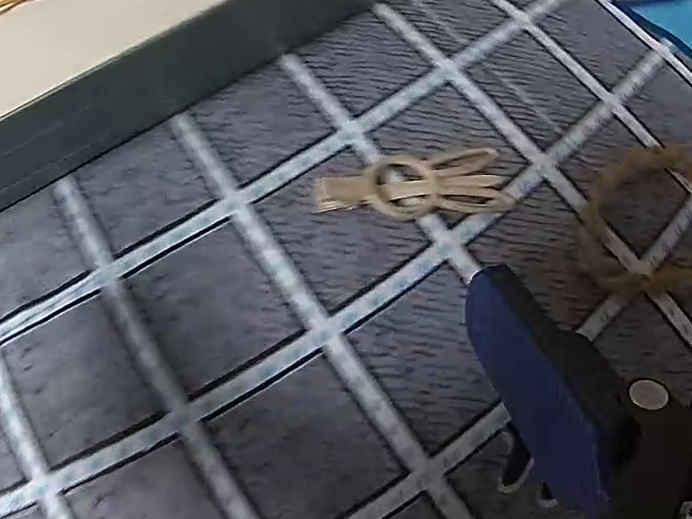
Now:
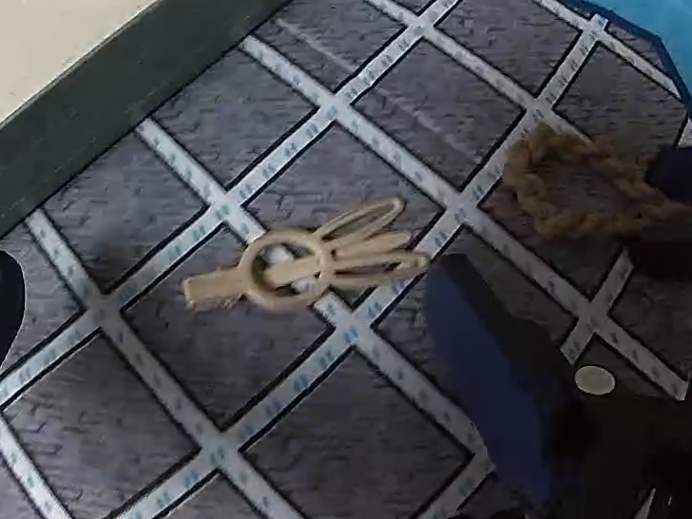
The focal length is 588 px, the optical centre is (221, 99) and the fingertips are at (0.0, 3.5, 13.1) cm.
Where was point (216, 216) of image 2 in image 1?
[342, 138]
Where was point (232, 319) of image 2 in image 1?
[349, 222]
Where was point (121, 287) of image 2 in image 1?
[254, 184]
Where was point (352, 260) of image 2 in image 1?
[455, 188]
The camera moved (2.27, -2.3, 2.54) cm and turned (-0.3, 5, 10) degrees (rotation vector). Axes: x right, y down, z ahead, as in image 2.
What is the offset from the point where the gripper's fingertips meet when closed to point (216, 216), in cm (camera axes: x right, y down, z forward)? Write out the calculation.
Match in image 1: (342, 138)
Lens distortion: small
Corrected for the turn = (342, 138) rotated by (0.3, -5, -10) degrees = (294, 118)
Shift in y = 118 - 216 = -98 px
Pixels from centre = 118 - 99 = 19 px
Depth = (focal length · move down - pixels from centre · move ahead) / shift = (588 · (-2.3) - 19 · 2.54) / (-98) = (-1352.4 - 48.26) / (-98) = -1400.66 / (-98) = 14.3 cm
Right of the camera = (x - centre x) · depth / focal length = (216 - 221) · 14.3 / 588 = -0.1 cm
Down from the camera = (y - centre y) · depth / focal length = (216 - 99) · 14.3 / 588 = 2.8 cm
From the fingertips = (right, down, depth) - fingertips = (-0.1, 2.8, 14.3) - (0.0, 3.5, 13.1) = (-0.1, -0.7, 1.2) cm
Would closing now pinch that exact spot? maybe
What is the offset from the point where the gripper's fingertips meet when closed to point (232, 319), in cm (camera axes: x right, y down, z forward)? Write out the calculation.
Match in image 1: (349, 222)
Lens distortion: small
Corrected for the turn = (349, 222) rotated by (0.3, -5, -10) degrees = (315, 198)
Shift in y = 198 - 319 = -121 px
Pixels from centre = 198 - 99 = 99 px
Depth = (focal length · move down - pixels from centre · move ahead) / shift = (588 · (-2.3) - 99 · 2.54) / (-121) = (-1352.4 - 251.46) / (-121) = -1603.86 / (-121) = 13.3 cm
Right of the camera ≈ 0.2 cm
Down from the camera ≈ 5.2 cm
From the fingertips = (right, down, depth) - fingertips = (0.2, 5.2, 13.3) - (0.0, 3.5, 13.1) = (0.2, 1.7, 0.2) cm
Would closing now pinch that exact spot? maybe
